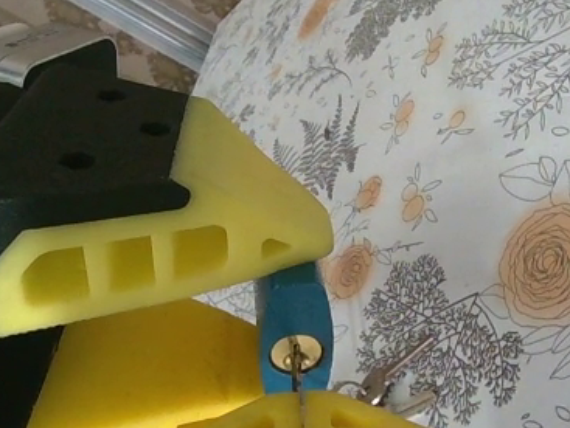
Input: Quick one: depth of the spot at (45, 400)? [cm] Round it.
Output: Maybe 12 centimetres.
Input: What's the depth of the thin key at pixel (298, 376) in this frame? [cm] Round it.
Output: Its depth is about 12 centimetres.
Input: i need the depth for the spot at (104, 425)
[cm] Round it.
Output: Looks like 12 centimetres.
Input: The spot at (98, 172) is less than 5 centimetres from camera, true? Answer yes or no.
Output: no
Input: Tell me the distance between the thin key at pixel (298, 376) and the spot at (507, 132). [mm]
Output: I'd say 147 millimetres.
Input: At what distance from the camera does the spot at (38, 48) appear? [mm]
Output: Depth: 167 millimetres.
